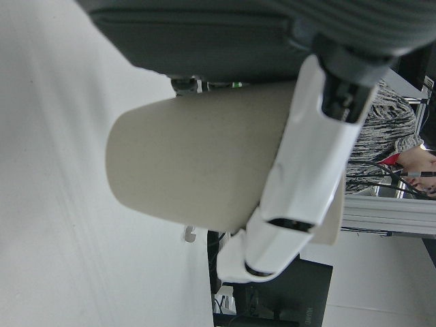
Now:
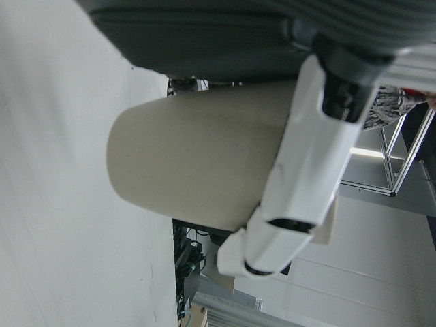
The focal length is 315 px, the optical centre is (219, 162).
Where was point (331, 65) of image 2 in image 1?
on the gripper
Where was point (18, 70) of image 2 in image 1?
[138, 295]
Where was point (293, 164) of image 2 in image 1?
moved
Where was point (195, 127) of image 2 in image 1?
moved
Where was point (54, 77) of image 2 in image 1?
[152, 280]
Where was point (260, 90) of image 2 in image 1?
moved
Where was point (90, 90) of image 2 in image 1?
[168, 270]
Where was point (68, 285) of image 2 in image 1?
out of view
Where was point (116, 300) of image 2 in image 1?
out of view
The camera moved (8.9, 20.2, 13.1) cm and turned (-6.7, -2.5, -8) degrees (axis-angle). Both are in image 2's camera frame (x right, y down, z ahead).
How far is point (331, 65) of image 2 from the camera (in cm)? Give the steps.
Match in image 1: it moves with the camera, so can't triangulate
Depth ≈ 7.4 cm
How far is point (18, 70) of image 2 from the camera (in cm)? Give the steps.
Match in image 1: (138, 295)
Lens distortion: small
Corrected for the turn = (138, 295) rotated by (6.7, 2.5, 8) degrees = (141, 242)
Shift in y = 242 - 70 = 172 px
Pixels from centre = 242 - 162 = 80 px
Depth = (focal length · move down - pixels from centre · move ahead) / shift = (315 · 20.2 - 80 · 13.1) / 172 = (6363 - 1048) / 172 = 5315 / 172 = 30.9 cm
